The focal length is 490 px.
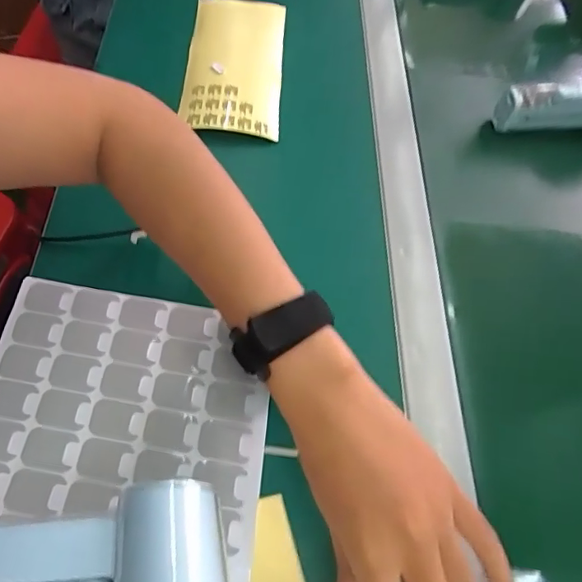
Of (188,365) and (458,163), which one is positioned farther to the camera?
(458,163)

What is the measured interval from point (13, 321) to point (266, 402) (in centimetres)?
19.4

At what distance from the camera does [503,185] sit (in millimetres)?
605

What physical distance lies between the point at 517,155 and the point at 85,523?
1.818ft

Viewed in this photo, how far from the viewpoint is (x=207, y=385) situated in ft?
1.136

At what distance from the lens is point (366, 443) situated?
10.92 inches

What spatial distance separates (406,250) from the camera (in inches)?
18.39

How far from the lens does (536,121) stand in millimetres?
548

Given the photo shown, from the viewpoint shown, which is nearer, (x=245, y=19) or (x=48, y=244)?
(x=48, y=244)

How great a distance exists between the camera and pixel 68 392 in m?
0.320

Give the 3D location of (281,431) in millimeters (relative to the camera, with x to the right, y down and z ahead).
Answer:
(-9, 99, 356)

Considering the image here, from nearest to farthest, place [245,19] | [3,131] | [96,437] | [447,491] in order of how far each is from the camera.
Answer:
[3,131] < [447,491] < [96,437] < [245,19]

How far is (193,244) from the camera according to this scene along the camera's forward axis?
299mm

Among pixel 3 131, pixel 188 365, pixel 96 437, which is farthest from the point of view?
pixel 188 365

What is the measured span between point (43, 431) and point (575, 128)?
57.4cm

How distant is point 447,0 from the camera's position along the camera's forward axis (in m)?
0.707

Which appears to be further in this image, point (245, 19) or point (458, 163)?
point (458, 163)

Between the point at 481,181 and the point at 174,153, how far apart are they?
0.429 m

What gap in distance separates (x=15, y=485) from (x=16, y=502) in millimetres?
10

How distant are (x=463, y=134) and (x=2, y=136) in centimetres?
49.0

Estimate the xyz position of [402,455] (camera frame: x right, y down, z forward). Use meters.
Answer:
(0.056, 0.087, 0.281)

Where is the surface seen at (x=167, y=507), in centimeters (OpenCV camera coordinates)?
(-6.4, 11.1, 24.8)

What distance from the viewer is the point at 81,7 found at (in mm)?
782
